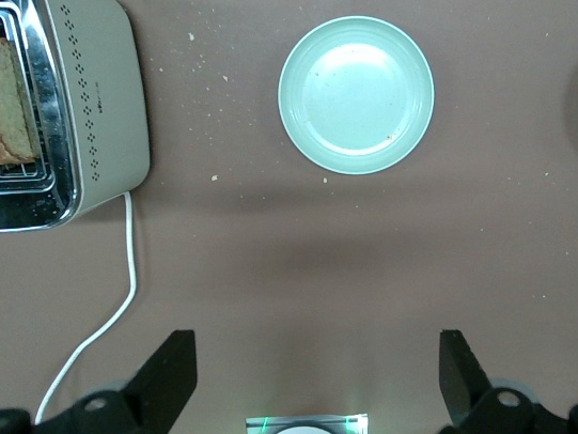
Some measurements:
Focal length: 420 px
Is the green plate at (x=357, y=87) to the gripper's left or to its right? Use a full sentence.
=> To grasp the green plate at (x=357, y=87), the jaws have to slide right.
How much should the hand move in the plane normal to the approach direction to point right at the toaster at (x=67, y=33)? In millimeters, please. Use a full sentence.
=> To center the toaster at (x=67, y=33) on the tool axis, the gripper moves 247 mm left and 179 mm up.
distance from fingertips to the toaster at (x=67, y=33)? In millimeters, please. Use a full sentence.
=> Distance from the claw tips to the toaster at (x=67, y=33) is estimated at 383 mm.
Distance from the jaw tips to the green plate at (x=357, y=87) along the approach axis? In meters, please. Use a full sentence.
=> The along-axis distance from the fingertips to the green plate at (x=357, y=87) works out to 0.393 m.
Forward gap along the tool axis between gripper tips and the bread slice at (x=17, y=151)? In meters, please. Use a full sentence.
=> Along the tool axis, the bread slice at (x=17, y=151) sits beyond the tool tip by 0.203 m.
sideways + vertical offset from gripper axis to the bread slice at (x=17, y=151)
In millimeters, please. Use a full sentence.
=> Aligning the claw with the bread slice at (x=17, y=151) in the gripper's own frame takes 278 mm left and 71 mm up.
